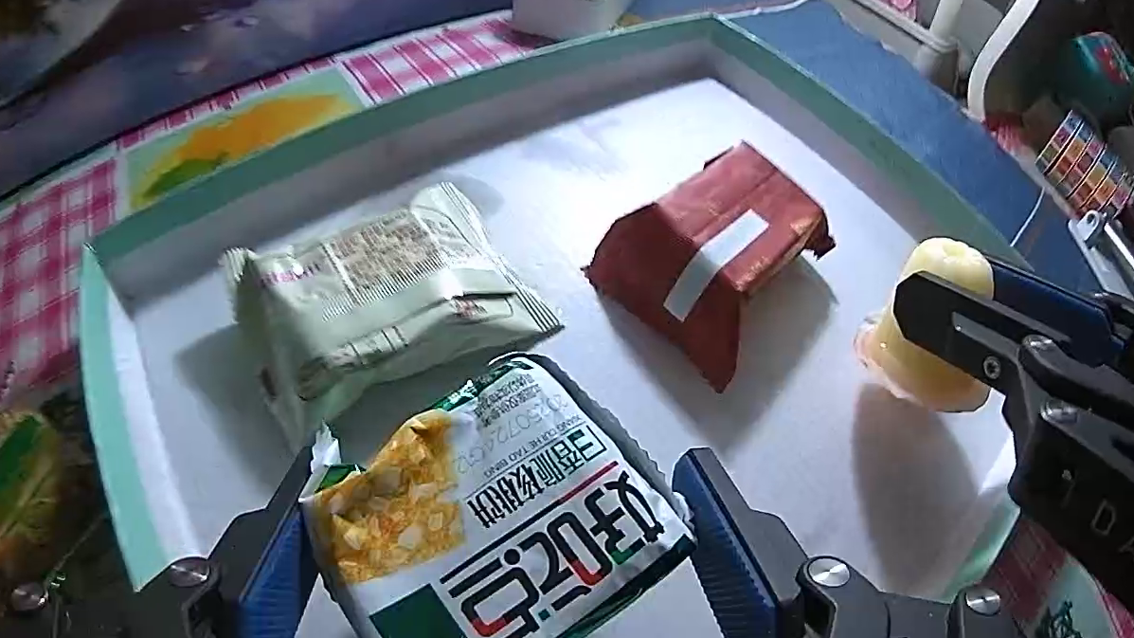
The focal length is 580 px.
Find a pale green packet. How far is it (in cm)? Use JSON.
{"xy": [386, 299], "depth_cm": 15.8}
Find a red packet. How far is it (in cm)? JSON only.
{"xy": [695, 251], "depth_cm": 16.0}
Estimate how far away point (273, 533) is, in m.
0.088
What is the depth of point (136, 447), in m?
0.137
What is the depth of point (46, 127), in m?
0.216
